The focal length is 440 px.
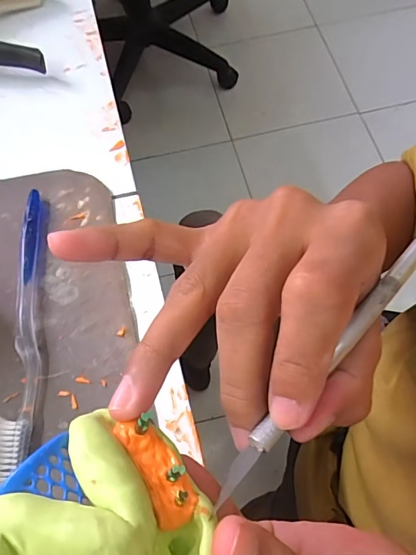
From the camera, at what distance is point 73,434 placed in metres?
0.125

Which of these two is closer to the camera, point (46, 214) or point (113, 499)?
point (113, 499)

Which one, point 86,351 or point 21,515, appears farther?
point 86,351

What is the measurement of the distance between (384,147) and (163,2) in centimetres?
83.1

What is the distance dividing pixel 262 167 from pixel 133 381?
4.787ft

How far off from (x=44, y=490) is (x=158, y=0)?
1.568m

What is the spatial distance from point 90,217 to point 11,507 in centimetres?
21.9

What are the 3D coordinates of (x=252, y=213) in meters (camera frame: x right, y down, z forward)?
(0.016, -0.023, 0.177)

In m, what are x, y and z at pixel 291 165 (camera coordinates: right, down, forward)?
(0.272, -0.358, 1.562)

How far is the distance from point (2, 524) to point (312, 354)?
0.095 m

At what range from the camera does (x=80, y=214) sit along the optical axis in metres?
0.298

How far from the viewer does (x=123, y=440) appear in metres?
0.130

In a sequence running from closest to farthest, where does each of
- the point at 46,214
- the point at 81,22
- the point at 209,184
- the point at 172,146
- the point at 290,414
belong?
the point at 290,414 < the point at 46,214 < the point at 81,22 < the point at 172,146 < the point at 209,184

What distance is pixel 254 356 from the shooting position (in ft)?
0.448

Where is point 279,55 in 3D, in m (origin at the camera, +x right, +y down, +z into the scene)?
(0.212, -0.664, 1.479)

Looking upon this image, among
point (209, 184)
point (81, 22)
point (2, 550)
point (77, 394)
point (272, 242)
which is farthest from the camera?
point (209, 184)

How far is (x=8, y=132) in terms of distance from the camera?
0.332m

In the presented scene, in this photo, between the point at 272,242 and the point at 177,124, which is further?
the point at 177,124

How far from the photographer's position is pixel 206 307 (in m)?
0.151

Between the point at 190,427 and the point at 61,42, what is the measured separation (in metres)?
0.327

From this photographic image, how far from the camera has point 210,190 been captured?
154.5 cm

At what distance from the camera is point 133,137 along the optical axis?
1361 mm

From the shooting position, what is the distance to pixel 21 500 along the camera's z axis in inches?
4.14
